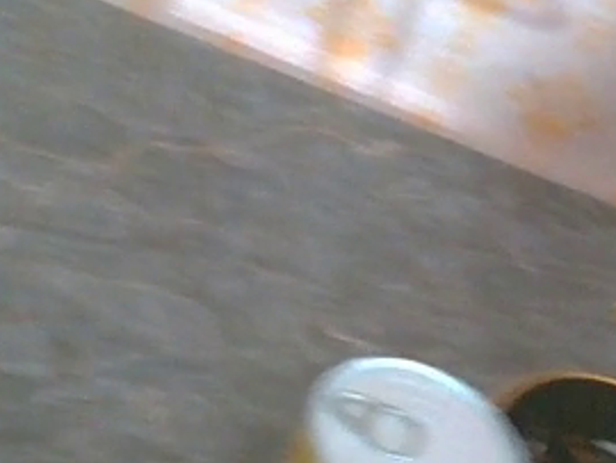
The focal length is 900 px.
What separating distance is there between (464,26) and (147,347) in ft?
1.023

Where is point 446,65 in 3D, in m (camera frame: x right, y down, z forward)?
(0.089, -0.108, 0.588)

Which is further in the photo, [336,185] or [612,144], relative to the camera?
[612,144]

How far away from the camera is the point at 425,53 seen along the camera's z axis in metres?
0.586

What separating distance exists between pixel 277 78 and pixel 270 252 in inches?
6.73

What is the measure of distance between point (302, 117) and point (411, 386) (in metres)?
0.269

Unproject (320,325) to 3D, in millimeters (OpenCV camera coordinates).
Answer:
(5, 43, 421)

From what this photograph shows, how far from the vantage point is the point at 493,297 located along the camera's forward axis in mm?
478

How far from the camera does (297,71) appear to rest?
1.975 feet

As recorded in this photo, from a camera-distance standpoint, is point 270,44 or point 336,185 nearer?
point 336,185

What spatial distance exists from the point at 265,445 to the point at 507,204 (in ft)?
0.848

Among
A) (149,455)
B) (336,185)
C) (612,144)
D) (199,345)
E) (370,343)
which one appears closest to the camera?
(149,455)

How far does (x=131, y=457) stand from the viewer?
334mm

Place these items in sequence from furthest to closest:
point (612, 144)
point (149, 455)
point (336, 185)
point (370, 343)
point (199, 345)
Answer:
1. point (612, 144)
2. point (336, 185)
3. point (370, 343)
4. point (199, 345)
5. point (149, 455)

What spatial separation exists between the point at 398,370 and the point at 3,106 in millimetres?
270

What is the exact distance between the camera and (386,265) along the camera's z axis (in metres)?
0.470

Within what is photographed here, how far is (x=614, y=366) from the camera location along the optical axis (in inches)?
18.39

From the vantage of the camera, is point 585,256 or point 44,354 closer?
point 44,354

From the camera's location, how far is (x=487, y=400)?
1.374 ft

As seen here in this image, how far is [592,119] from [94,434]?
0.390 metres

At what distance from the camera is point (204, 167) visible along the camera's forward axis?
1.593 feet

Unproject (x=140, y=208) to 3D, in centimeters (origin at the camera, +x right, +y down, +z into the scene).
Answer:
(-8.4, -1.1, 44.4)

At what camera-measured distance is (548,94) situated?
58.2 centimetres
